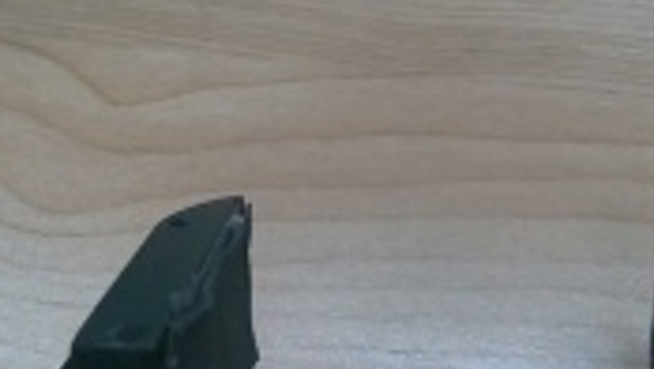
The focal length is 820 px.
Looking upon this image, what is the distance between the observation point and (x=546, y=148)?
143 millimetres

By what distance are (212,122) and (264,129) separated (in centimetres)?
1.1

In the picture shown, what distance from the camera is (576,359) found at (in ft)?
0.40

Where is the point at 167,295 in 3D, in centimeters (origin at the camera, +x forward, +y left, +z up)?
(7.7, 1.5, -1.0)

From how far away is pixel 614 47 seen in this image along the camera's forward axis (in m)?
0.15

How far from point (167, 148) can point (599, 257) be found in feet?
0.27

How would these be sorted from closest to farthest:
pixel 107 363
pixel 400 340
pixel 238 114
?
pixel 107 363, pixel 400 340, pixel 238 114

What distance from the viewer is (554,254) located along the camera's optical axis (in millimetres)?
132

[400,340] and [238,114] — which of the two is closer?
[400,340]

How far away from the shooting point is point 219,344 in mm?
83

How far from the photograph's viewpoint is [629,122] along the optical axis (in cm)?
14.2

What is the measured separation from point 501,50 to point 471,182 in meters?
0.03

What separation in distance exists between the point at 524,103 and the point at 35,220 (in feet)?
0.30

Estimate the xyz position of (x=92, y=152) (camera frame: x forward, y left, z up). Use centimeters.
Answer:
(16.0, 4.4, 0.6)

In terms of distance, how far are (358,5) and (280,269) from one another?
6.0cm

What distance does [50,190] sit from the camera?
15.6cm

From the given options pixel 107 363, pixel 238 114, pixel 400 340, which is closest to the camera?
pixel 107 363

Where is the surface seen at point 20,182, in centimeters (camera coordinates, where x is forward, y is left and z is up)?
(15.9, 5.7, 0.0)

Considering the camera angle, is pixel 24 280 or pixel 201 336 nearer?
pixel 201 336

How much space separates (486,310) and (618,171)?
0.04m

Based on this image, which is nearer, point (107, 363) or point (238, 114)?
point (107, 363)

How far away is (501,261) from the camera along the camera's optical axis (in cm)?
13.3

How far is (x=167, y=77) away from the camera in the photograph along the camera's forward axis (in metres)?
0.17
